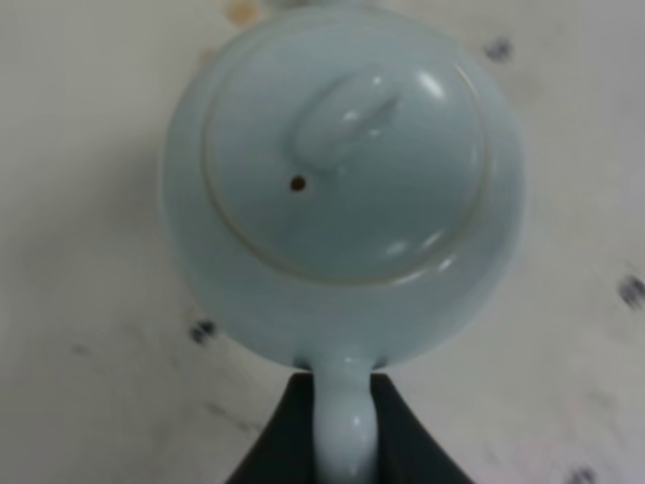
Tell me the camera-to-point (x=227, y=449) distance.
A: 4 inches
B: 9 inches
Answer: B
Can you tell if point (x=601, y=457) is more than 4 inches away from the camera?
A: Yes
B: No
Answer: A
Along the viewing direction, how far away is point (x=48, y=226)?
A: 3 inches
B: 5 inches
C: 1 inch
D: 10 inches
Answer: D
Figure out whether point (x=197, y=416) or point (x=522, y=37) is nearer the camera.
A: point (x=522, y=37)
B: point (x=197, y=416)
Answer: B
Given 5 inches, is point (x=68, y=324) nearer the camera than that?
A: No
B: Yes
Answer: A
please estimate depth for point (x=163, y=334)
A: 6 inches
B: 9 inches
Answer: B
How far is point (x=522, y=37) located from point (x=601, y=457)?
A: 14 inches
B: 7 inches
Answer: B
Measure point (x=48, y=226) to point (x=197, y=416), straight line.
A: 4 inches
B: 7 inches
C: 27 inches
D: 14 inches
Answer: A
